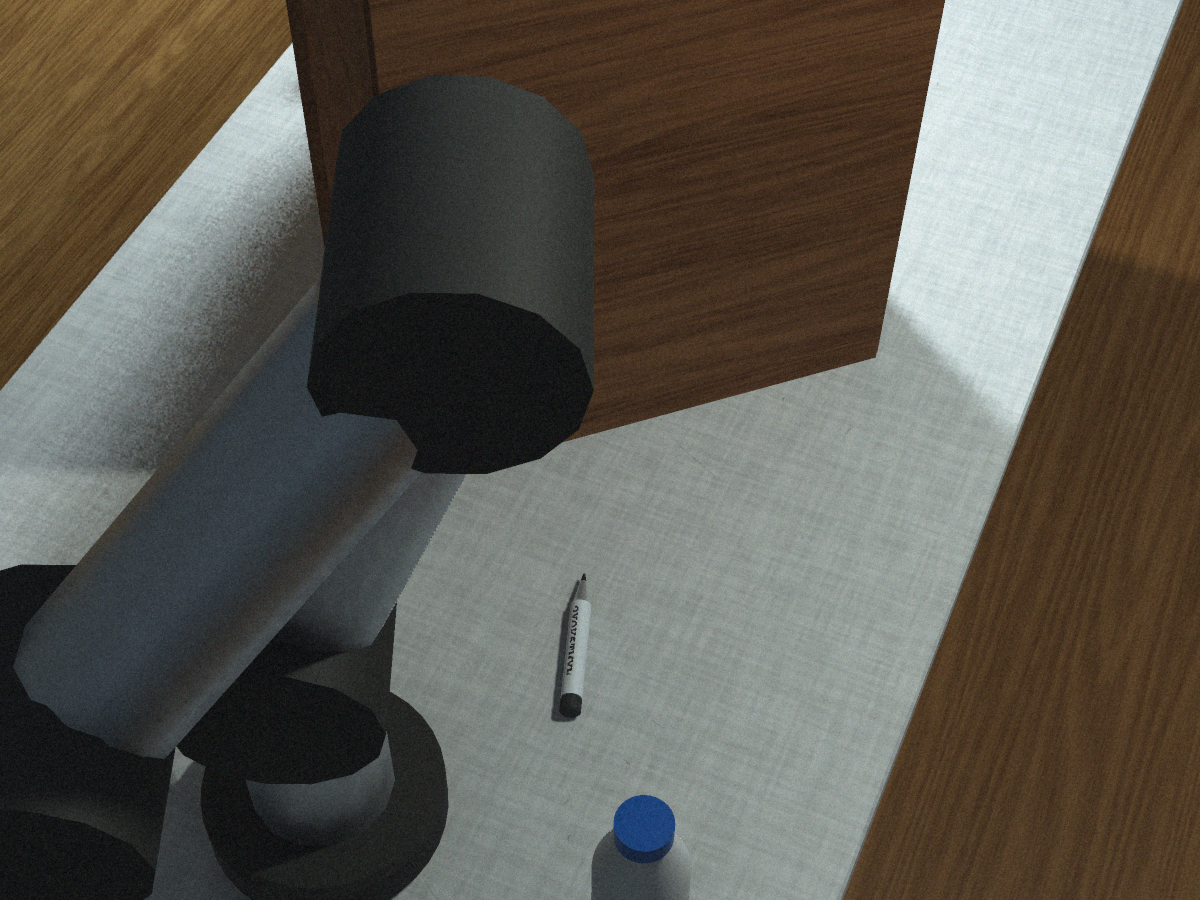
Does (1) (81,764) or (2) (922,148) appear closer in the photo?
(1) (81,764)

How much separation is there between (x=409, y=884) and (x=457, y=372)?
1.511ft

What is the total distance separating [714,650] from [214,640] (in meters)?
0.468

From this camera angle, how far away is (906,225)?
1362mm

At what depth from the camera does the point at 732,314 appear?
1.190 m

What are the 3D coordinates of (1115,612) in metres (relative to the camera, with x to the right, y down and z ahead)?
(0.528, 0.166, 1.874)

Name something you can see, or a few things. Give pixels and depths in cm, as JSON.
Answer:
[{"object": "marker", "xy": [576, 653], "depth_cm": 111.4}]

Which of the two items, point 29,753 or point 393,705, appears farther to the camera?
point 393,705

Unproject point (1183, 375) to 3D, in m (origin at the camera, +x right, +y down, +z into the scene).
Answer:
(0.661, -0.084, 2.072)

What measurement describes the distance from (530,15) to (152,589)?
38.8cm

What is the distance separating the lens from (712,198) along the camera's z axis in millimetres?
1098

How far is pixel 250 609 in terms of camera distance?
2.364 feet

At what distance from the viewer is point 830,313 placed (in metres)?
1.225

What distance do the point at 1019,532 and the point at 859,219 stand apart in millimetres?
856

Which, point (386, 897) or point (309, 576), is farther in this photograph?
point (386, 897)

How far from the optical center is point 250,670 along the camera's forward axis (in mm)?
838

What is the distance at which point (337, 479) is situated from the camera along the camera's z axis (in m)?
0.697

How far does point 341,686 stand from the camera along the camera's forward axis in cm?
84.9
